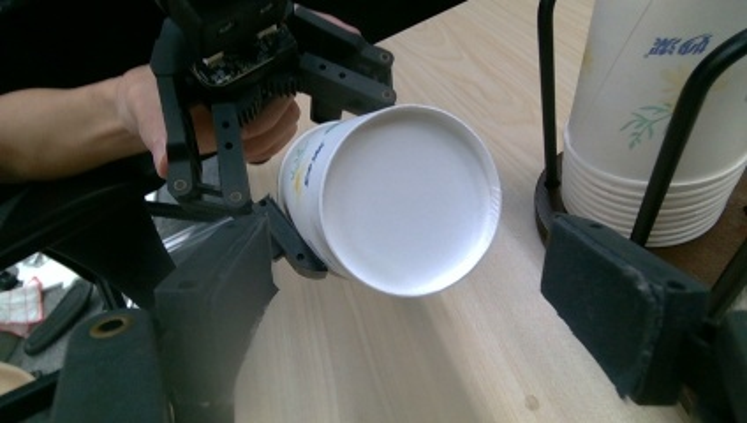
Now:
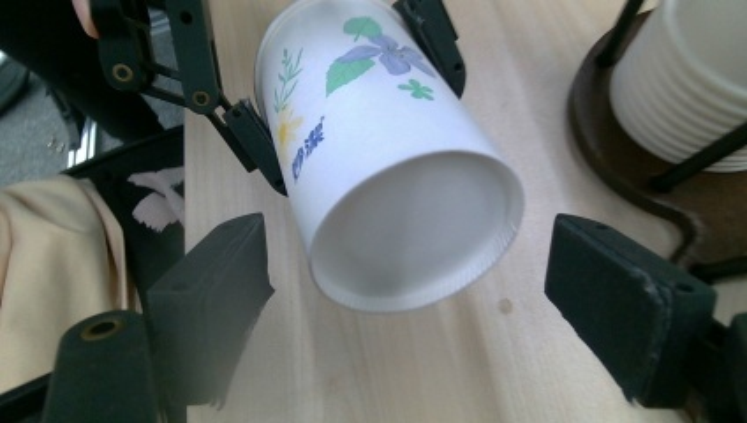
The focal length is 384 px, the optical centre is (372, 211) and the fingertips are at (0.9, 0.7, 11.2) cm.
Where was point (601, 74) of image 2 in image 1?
[553, 193]
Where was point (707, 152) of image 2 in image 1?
[638, 224]
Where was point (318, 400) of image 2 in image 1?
out of view
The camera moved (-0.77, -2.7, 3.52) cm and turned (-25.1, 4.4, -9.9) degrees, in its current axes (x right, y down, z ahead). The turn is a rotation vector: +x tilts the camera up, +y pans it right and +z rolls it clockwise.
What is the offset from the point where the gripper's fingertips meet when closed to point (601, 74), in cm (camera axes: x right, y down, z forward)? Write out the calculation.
Same point in image 1: (553, 193)
Lens distortion: small
Corrected for the turn = (553, 193) rotated by (25.1, -4.4, 9.9) degrees = (550, 47)
Shift in x = 550 - 601 = -51 px
Pixels from centre = 550 - 372 = 178 px
Depth = (focal length * move right - pixels from centre * move ahead) / shift = (384 * (-0.77) - 178 * 3.52) / (-51) = (-295.68 - 626.56) / (-51) = -922.24 / (-51) = 18.1 cm
Right of the camera = (x - centre x) * depth / focal length = (601 - 372) * 18.1 / 384 = 10.8 cm
Down from the camera = (y - centre y) * depth / focal length = (74 - 211) * 18.1 / 384 = -6.5 cm
Offset = (right, down, depth) - fingertips = (10.8, -6.5, 18.1) - (0.9, 0.7, 11.2) = (9.9, -7.2, 6.9) cm
Between the fingers? no
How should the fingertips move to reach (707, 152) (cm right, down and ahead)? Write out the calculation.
Same point in image 1: (638, 224)
Lens distortion: small
Corrected for the turn = (638, 224) rotated by (25.1, -4.4, 9.9) degrees = (618, 97)
Shift in x = 618 - 707 = -89 px
Pixels from centre = 618 - 372 = 246 px
Depth = (focal length * move right - pixels from centre * move ahead) / shift = (384 * (-0.77) - 246 * 3.52) / (-89) = (-295.68 - 865.92) / (-89) = -1161.6 / (-89) = 13.1 cm
Right of the camera: about 11.6 cm
Down from the camera: about -2.0 cm
Offset = (right, down, depth) - fingertips = (11.6, -2.0, 13.1) - (0.9, 0.7, 11.2) = (10.7, -2.7, 1.9) cm
Between the fingers? no
